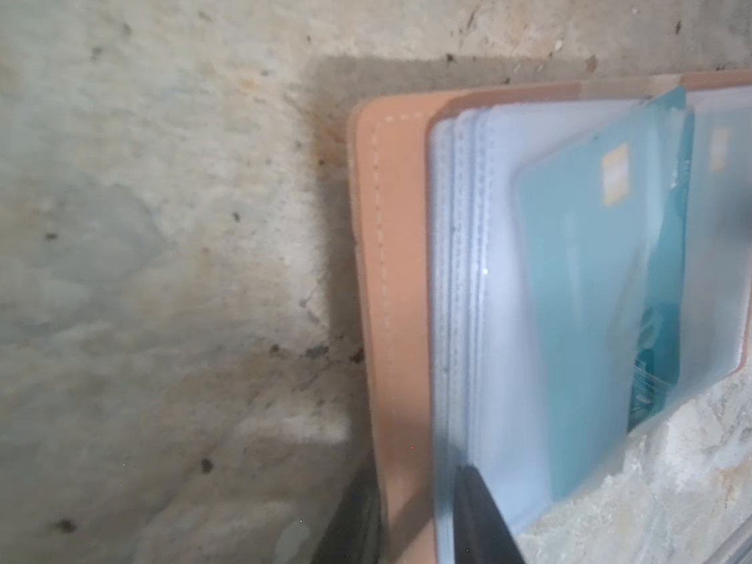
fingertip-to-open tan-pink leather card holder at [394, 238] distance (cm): 5.2
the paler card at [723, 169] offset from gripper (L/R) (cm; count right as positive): 9.9
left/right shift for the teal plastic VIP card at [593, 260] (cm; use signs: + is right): 4.6
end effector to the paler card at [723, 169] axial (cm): 7.1
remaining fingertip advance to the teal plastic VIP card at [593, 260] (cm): 3.5
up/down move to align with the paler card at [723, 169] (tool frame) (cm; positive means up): 4.2
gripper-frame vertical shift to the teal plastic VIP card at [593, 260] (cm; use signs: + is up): 3.2
